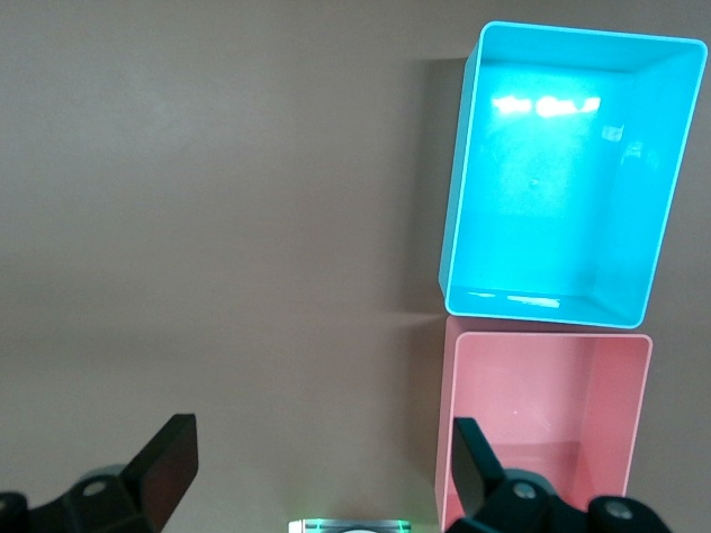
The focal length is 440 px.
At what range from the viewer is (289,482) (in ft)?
2.153

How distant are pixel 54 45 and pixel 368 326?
0.521m

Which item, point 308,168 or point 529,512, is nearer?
point 529,512

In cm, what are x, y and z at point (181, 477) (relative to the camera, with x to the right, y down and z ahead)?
(-5.5, 6.7, 13.7)

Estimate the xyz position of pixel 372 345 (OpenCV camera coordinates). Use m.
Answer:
(0.024, 0.110, 0.606)

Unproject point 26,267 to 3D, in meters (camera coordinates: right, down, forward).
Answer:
(-0.443, 0.001, 0.582)

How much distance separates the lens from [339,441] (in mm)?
640

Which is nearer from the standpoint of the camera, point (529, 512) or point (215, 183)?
point (529, 512)

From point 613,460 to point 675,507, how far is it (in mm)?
198

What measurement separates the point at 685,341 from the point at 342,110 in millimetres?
562

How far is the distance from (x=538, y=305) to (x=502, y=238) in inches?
3.83

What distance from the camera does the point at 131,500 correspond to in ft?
0.353

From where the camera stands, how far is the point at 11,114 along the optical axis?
1.768ft

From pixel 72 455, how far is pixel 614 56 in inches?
35.40

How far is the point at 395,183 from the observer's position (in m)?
0.557

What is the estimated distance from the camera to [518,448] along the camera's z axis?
649 millimetres

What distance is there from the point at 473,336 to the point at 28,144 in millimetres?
634

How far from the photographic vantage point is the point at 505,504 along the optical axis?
10.0 centimetres

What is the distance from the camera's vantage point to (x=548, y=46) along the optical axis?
467 mm

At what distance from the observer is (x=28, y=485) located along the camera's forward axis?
0.659 m

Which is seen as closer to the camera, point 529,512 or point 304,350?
point 529,512
